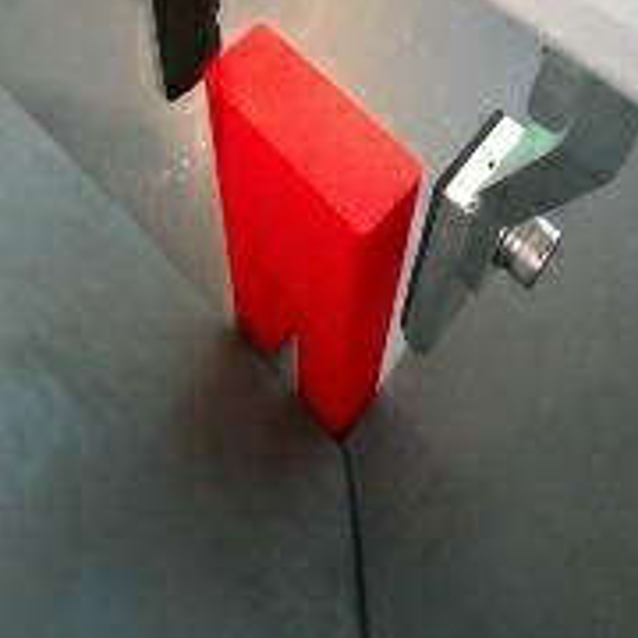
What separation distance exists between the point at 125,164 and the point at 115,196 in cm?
1.6

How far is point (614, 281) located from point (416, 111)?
0.466 ft

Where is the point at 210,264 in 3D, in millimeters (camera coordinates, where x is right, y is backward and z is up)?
(-50, -250, 19)

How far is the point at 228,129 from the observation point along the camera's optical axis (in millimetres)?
160

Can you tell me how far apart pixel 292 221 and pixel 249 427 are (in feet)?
0.191

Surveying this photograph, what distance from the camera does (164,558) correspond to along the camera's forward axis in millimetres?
130

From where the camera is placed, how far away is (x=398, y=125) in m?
0.286

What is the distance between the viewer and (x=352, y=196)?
5.44 inches

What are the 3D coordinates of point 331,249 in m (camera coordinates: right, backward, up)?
(0.003, -0.147, 0.014)

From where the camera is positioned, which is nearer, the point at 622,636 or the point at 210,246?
the point at 622,636

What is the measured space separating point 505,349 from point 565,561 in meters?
0.069

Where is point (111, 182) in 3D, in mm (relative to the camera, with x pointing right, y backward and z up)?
(-104, -267, 52)

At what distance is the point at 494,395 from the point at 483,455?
19mm

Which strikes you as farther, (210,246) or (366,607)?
(210,246)

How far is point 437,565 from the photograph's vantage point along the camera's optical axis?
0.148 metres

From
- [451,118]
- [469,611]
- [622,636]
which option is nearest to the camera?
[622,636]

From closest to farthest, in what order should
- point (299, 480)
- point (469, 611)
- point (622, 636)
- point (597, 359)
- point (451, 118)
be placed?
1. point (622, 636)
2. point (469, 611)
3. point (597, 359)
4. point (299, 480)
5. point (451, 118)

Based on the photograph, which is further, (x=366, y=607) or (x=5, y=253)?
(x=5, y=253)

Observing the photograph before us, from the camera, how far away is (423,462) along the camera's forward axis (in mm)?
177

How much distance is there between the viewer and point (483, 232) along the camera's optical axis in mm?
116

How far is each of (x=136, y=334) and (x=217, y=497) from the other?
57 mm

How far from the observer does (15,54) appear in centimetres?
30.3

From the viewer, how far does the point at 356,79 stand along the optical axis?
0.299 m
